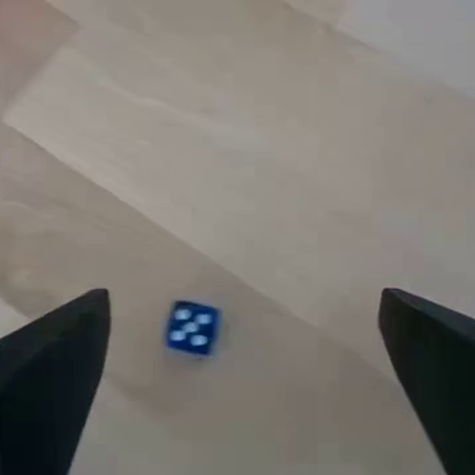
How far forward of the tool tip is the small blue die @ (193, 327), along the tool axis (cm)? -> Approx. 1.3 cm.
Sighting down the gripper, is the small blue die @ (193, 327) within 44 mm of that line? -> Yes.
